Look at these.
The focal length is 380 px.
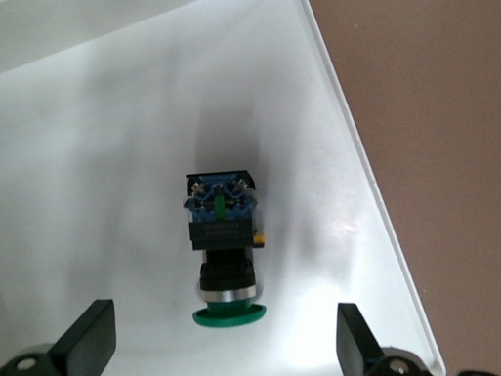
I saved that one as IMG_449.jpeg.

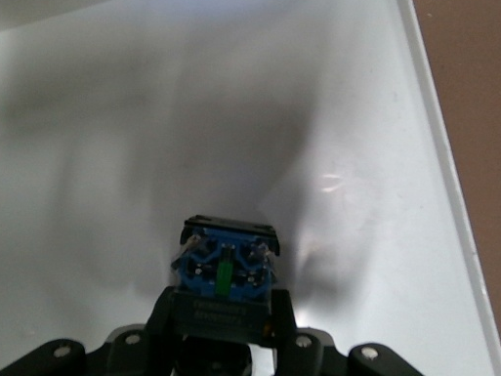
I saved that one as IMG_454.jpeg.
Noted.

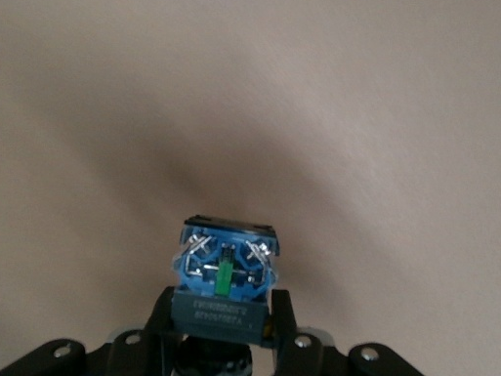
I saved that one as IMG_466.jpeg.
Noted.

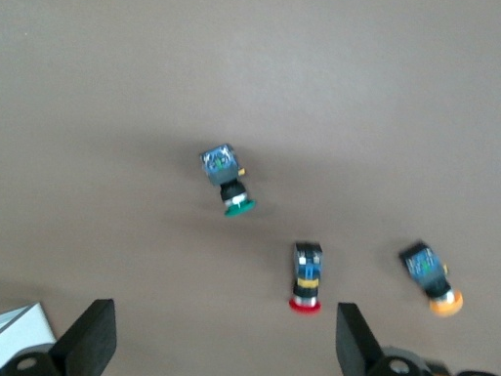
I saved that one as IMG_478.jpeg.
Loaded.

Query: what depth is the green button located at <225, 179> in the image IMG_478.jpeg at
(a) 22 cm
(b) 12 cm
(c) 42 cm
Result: c
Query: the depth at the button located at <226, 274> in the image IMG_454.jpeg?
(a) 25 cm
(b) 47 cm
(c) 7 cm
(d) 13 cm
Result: d
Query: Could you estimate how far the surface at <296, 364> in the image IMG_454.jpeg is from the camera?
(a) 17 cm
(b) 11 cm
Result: b
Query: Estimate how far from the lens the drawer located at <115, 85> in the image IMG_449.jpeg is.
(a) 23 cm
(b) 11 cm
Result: a
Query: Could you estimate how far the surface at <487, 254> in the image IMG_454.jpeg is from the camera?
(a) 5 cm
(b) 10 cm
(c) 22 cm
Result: c
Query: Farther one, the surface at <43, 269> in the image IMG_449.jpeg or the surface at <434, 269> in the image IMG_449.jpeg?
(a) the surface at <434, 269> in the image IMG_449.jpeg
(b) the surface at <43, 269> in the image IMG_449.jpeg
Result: a
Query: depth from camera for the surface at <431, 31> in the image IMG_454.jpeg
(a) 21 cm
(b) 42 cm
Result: a
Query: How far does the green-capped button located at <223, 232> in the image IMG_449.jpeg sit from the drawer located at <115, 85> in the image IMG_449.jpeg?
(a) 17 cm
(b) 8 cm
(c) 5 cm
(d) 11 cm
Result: d
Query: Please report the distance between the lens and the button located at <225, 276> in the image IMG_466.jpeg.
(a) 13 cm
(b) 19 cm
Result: a
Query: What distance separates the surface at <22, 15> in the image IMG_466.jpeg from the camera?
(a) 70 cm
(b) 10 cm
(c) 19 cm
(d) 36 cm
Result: c
